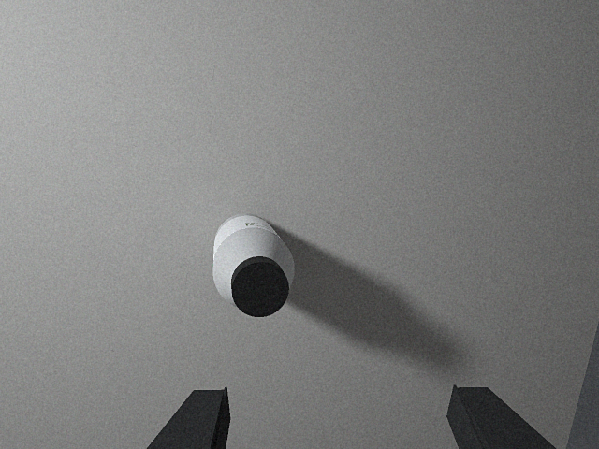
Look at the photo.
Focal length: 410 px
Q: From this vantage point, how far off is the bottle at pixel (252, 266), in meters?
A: 0.211 meters from the camera.
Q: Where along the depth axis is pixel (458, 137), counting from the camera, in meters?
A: 0.357 meters or so.
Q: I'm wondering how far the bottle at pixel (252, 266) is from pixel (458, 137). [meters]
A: Looks like 0.239 meters.
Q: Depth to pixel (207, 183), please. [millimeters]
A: I'd estimate 322 millimeters.
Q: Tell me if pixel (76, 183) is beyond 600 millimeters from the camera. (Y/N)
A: N
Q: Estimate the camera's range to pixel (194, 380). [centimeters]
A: About 34.4 centimeters.
